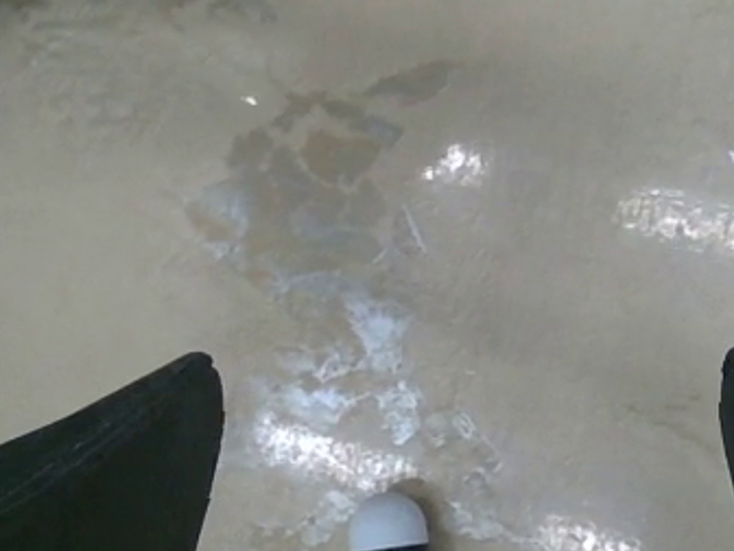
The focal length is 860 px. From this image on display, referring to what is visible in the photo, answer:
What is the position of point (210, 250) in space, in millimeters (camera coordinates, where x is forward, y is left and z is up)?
(339, 59, 10)

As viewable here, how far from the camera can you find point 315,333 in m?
0.321

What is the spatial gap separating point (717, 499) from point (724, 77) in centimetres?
13.9

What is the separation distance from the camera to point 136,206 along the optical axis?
0.351 m

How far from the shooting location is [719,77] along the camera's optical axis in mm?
274

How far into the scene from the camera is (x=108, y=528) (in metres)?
0.108

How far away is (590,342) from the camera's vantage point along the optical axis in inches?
11.23

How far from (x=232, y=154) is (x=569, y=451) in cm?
16.8

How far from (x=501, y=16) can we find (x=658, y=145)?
0.240 ft

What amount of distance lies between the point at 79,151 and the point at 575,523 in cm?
24.1

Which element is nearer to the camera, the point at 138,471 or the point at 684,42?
the point at 138,471

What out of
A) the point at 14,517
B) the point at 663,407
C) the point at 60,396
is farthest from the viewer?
the point at 60,396

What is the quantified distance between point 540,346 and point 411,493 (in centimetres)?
7.0

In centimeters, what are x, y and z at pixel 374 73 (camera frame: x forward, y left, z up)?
(31.8, -0.3, 7.4)

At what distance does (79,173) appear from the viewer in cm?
36.2

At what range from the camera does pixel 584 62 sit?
290mm

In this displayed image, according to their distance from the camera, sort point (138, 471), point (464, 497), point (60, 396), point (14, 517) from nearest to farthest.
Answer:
point (14, 517) < point (138, 471) < point (464, 497) < point (60, 396)

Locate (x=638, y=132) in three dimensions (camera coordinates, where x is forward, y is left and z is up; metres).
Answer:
(0.283, -0.092, 0.049)

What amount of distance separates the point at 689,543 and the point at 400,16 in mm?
210

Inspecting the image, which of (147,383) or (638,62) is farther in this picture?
(638,62)

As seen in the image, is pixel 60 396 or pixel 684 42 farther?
pixel 60 396

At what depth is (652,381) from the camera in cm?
27.7

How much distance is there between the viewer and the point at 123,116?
356 millimetres
